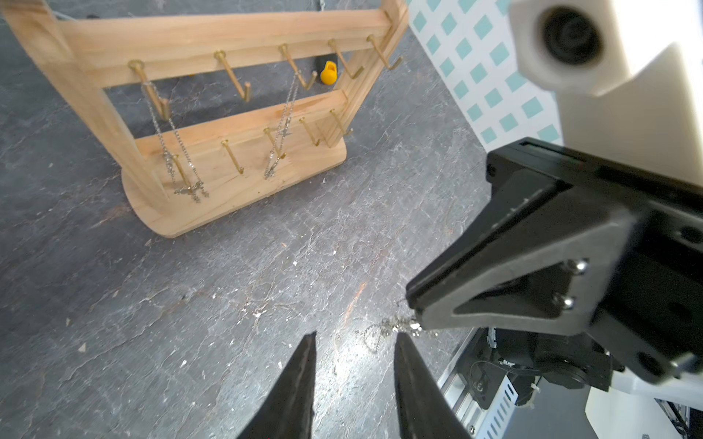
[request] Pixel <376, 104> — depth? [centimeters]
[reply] Approx. 43.6 centimeters
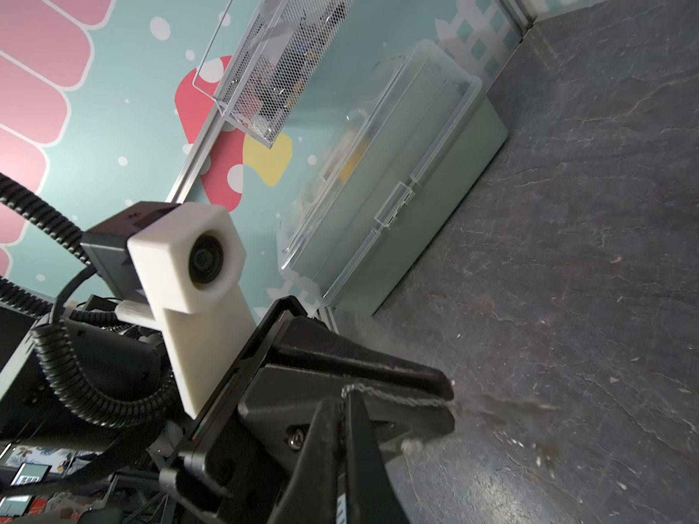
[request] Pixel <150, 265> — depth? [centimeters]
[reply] Approx. 9.8 centimeters
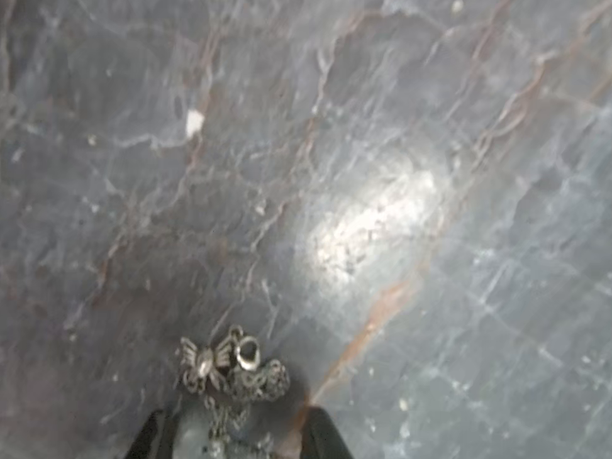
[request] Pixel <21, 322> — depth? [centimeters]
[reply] Approx. 8.0 centimeters
